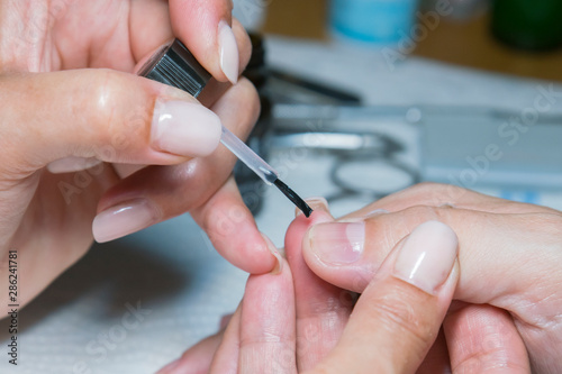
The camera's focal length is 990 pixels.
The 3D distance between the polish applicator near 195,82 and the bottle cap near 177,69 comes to 5 mm.
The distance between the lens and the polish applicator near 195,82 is 224 mm.
